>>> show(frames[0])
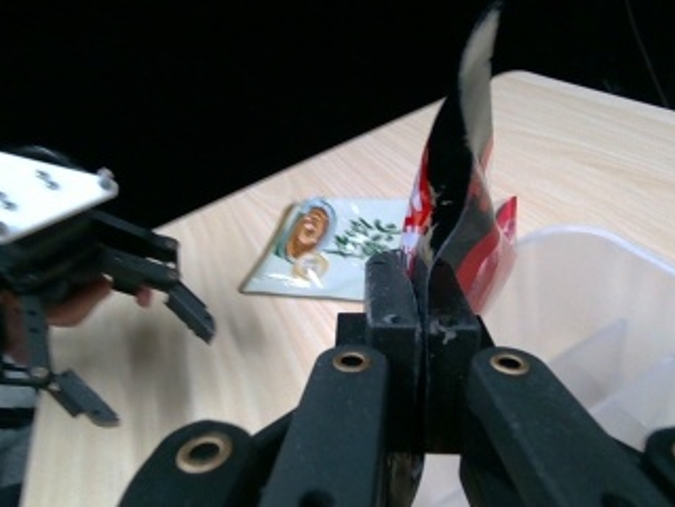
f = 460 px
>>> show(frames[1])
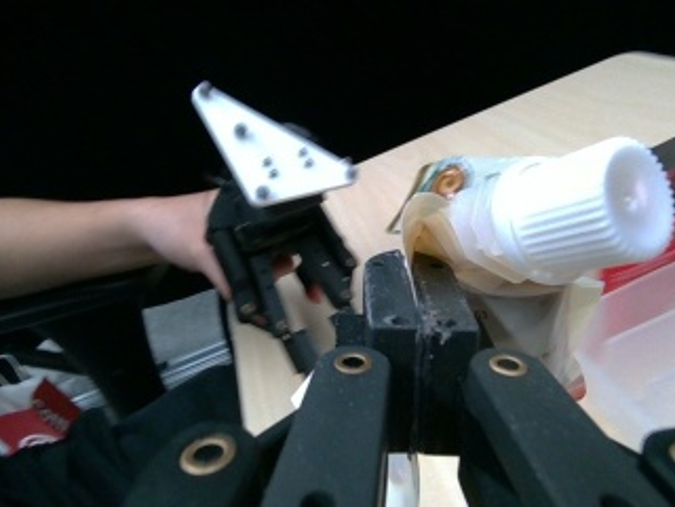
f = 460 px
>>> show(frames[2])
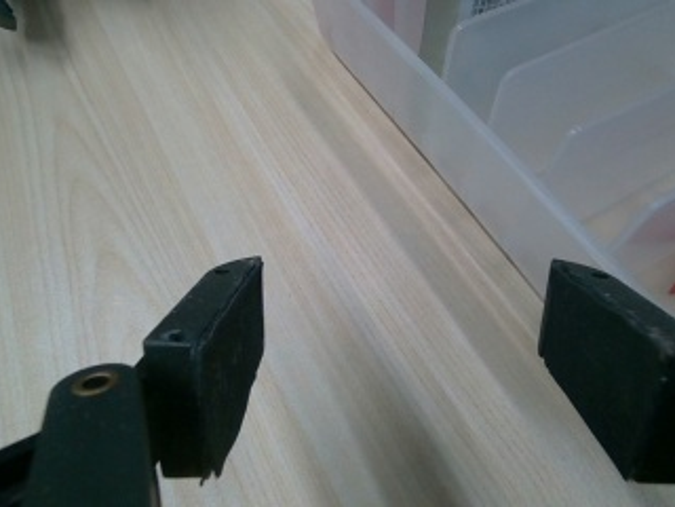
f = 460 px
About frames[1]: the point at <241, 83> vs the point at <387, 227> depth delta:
20.8 inches
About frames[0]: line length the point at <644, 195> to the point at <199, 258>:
15.2 inches
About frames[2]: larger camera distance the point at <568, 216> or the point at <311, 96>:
the point at <311, 96>
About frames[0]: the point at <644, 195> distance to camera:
13.5 inches
